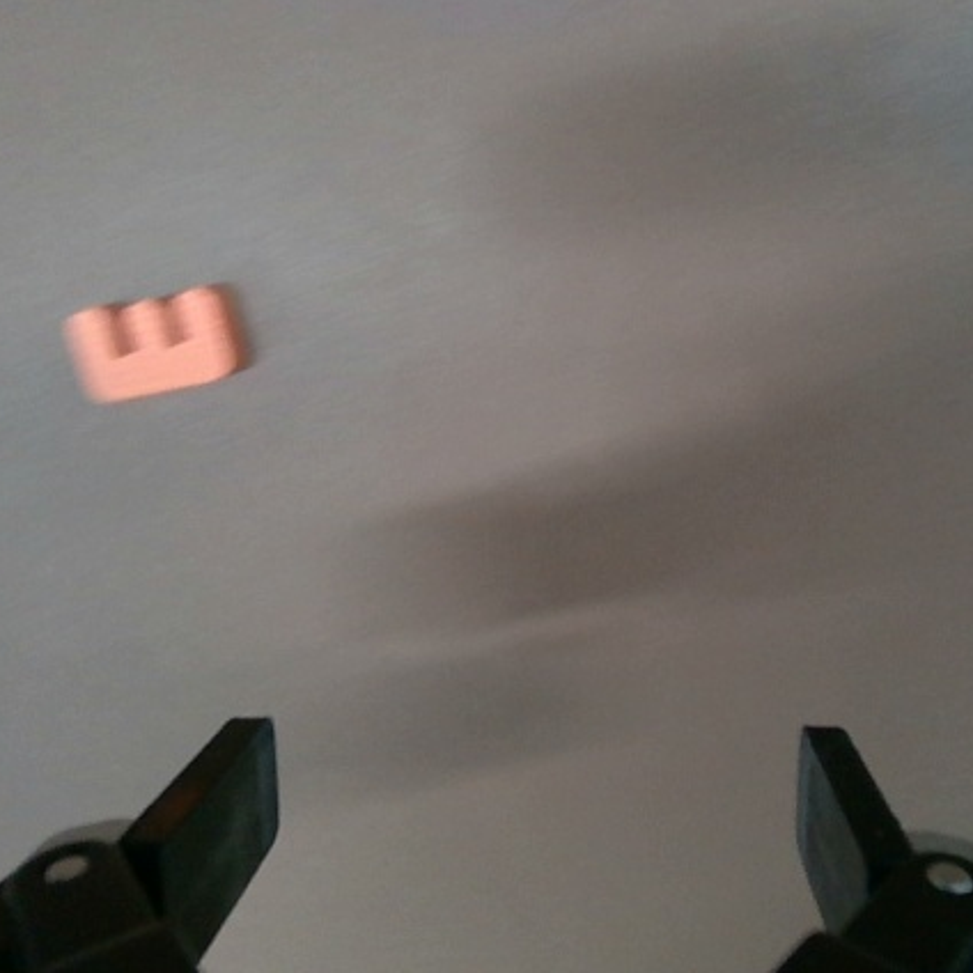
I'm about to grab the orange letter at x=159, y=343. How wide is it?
Around 2.0 centimeters, I'd say.
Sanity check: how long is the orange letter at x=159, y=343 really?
3.7 centimeters, roughly.
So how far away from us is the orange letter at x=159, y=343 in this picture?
It's roughly 19.1 centimeters from the lens.
